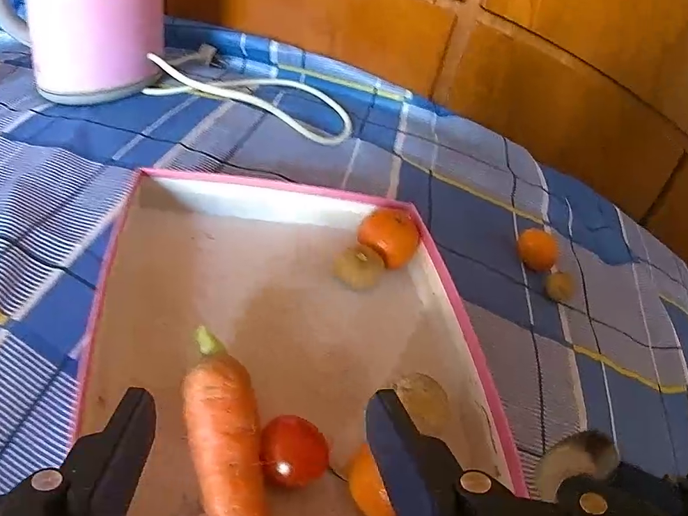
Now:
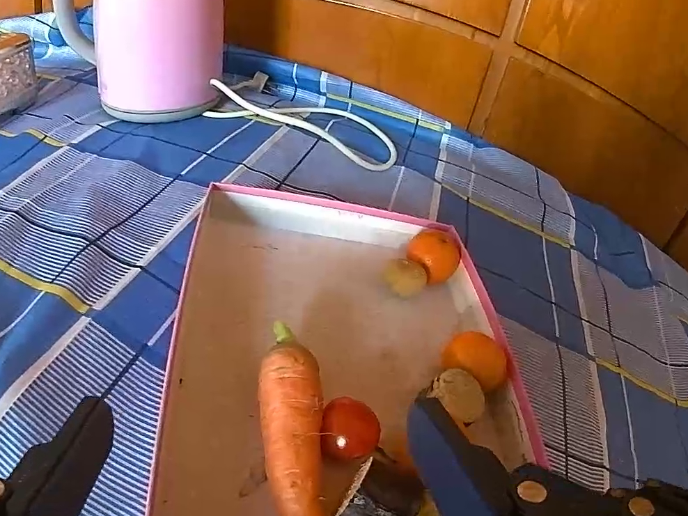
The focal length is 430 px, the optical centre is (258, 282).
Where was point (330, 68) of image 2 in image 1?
[281, 37]
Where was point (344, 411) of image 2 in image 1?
[286, 433]
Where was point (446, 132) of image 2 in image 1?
[406, 101]
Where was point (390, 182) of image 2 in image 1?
[344, 156]
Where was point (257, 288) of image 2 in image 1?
[190, 286]
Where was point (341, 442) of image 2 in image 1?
[284, 469]
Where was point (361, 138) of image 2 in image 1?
[313, 110]
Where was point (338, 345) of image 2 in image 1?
[282, 348]
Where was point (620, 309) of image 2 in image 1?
[598, 289]
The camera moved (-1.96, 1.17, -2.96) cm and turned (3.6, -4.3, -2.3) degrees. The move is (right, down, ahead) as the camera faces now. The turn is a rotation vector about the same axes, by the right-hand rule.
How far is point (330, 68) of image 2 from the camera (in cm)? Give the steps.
Same point in image 1: (281, 37)
Lens distortion: too large to triangulate
Depth by eye ≈ 51.4 cm
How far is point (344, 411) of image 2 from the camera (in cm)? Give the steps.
Same point in image 1: (286, 433)
Lens distortion: too large to triangulate
Depth by eye ≈ 18.4 cm
